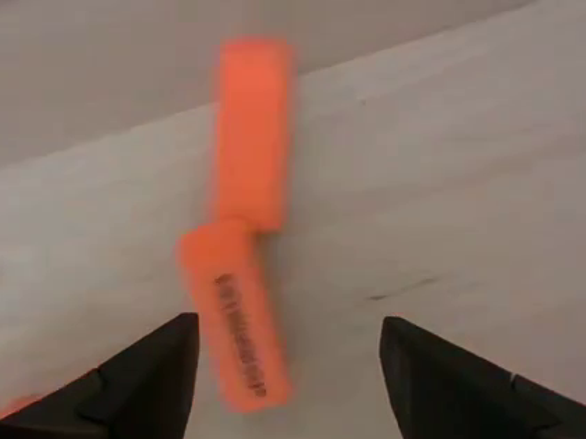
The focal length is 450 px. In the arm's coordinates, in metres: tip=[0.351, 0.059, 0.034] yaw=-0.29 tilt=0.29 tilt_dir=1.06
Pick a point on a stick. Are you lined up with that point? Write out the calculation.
Stick: at (238, 332)
Where the gripper would land: (275, 314)
Error right in the picture ≈ -0.011 m
Error up in the picture ≈ -0.005 m
Picture right, in the arm's axes = (cos(yaw), sin(yaw)) = (cos(-0.29), sin(-0.29)) = (0.958, -0.286)
Picture up, in the arm's axes = (-sin(yaw), cos(yaw)) = (0.286, 0.958)
Move = error right × picture right + error up × picture up = -0.011 × (0.958, -0.286) + (-0.005) × (0.286, 0.958) = (-0.012, -0.002) m
New position = tip + move = (0.351, 0.059) + (-0.012, -0.002) = (0.339, 0.057) m
Distance to move = √((-0.012)² + (-0.002)²) = 0.012 m
Lined up (within 0.02 m)? 0.012 < 0.02, so yes
